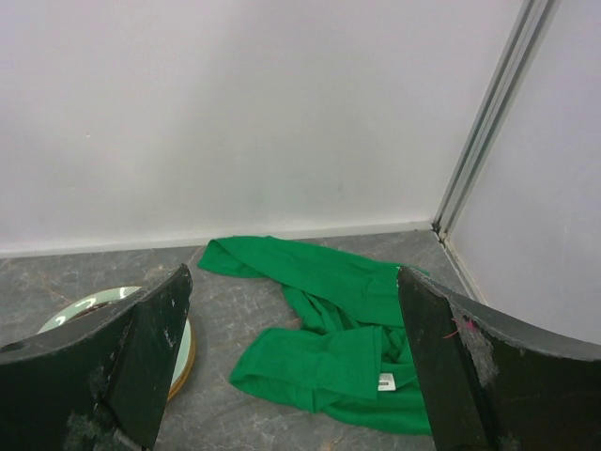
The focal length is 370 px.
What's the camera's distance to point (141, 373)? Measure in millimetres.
The depth is 102 millimetres.
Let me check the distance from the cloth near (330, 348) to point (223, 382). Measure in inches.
Somewhere around 5.6 inches.
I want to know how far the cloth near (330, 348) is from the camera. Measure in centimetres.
Looks like 46.5 centimetres.
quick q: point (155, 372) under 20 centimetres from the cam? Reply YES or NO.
YES
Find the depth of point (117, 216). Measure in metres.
0.603 metres.
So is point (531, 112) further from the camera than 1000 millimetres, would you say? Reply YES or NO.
NO
